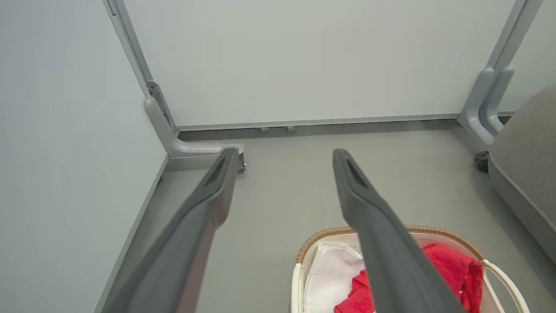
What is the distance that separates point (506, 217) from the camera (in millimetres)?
566

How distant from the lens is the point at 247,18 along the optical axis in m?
0.541

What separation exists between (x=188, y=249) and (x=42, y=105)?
0.383 metres

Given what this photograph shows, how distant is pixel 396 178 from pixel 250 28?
562 millimetres

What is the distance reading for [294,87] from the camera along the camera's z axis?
0.670 meters

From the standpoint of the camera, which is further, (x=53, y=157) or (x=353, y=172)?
(x=53, y=157)

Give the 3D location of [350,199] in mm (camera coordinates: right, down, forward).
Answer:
(26, 15, 86)

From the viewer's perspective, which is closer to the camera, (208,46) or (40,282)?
(40,282)

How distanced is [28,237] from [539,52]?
3.883 ft

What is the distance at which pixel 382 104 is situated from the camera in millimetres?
719

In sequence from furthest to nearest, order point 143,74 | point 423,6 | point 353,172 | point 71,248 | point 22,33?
point 143,74 > point 423,6 > point 71,248 > point 22,33 > point 353,172

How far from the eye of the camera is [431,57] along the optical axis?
61.9 cm

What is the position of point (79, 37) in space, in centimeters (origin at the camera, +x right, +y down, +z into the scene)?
(-31.9, -19.1, 35.6)

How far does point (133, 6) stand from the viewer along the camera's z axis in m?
0.513

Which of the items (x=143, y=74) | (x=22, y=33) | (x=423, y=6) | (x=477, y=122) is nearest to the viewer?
(x=22, y=33)

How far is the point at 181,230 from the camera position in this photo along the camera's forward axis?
0.069 meters

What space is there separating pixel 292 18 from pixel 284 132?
38.4cm

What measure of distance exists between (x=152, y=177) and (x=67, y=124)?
0.866ft

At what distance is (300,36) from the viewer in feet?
1.886

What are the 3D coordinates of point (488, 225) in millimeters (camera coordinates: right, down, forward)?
(503, 166, 554)

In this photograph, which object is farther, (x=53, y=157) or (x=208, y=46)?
(x=208, y=46)

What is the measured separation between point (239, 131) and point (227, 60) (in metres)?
0.293

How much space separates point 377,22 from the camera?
0.556m
